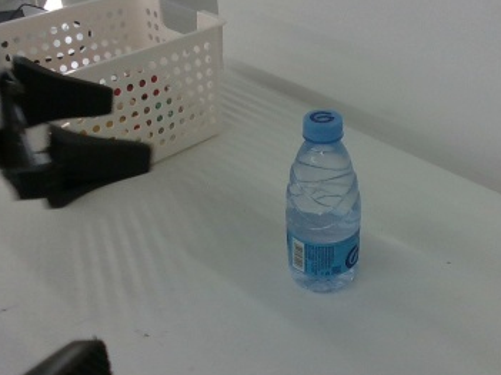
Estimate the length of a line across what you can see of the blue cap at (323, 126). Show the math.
Real size ~ 3.0 cm
Opposite edges: (303, 126), (341, 126)
Apparent size = 341 - 303 = 38 px
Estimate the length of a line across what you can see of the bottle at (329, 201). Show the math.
Real size ~ 6.1 cm
Opposite edges: (287, 201), (360, 201)
Apparent size = 360 - 287 = 73 px
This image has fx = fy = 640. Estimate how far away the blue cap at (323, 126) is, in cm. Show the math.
Distance from the camera = focal length * real size / apparent size = 640 * 3.0 / 38 = 50.5 cm
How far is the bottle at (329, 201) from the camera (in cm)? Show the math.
Distance from the camera = focal length * real size / apparent size = 640 * 6.1 / 73 = 53.5 cm
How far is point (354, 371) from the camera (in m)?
0.509
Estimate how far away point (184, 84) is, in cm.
76.3
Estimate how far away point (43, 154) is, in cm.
40.5
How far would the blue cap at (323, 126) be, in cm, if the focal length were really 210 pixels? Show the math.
Distance from the camera = focal length * real size / apparent size = 210 * 3.0 / 38 = 16.6 cm
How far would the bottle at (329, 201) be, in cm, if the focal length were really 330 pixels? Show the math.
Distance from the camera = focal length * real size / apparent size = 330 * 6.1 / 73 = 27.6 cm
